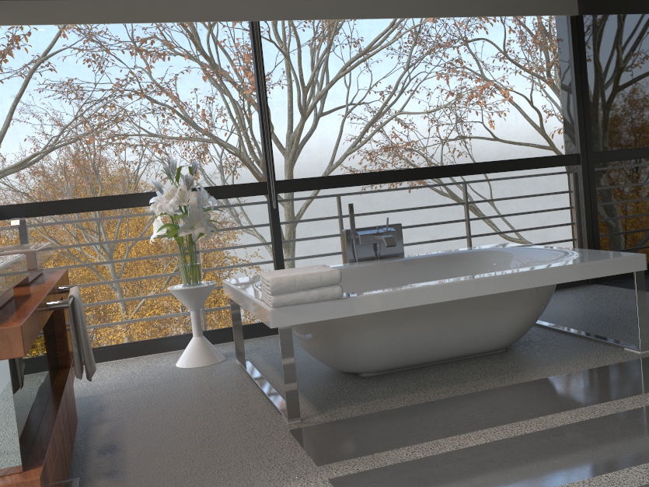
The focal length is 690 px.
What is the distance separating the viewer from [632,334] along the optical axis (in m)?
3.90

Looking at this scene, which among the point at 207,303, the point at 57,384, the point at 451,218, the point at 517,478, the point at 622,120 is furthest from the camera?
the point at 207,303

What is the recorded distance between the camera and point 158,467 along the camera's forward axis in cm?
263

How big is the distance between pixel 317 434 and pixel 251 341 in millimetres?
2020

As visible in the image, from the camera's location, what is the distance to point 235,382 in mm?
3728

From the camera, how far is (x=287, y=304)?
292 cm

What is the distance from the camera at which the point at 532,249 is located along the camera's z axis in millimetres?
4198

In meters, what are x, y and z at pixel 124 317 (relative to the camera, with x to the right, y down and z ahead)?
(-10.52, 3.87, 36.57)

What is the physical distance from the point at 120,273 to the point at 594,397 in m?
36.5

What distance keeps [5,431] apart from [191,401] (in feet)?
5.41

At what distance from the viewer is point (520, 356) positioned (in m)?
3.66

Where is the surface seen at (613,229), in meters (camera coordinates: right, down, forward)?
(2.27, -0.11, 5.37)

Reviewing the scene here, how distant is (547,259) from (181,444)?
231cm

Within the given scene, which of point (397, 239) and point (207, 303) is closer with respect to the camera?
point (397, 239)

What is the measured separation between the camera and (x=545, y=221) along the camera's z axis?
7.28 meters

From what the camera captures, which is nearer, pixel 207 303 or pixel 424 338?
pixel 424 338

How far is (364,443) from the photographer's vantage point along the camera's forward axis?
2647 millimetres

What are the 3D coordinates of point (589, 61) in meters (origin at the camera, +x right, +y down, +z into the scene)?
(2.10, -1.44, 5.40)

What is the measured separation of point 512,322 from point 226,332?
6.75ft

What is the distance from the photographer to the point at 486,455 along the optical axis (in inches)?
95.2

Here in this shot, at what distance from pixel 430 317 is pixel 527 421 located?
2.65 feet

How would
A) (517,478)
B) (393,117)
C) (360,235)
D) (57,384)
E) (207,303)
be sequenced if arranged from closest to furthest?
(517,478) → (57,384) → (360,235) → (393,117) → (207,303)

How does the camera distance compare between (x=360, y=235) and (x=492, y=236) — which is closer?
(x=360, y=235)
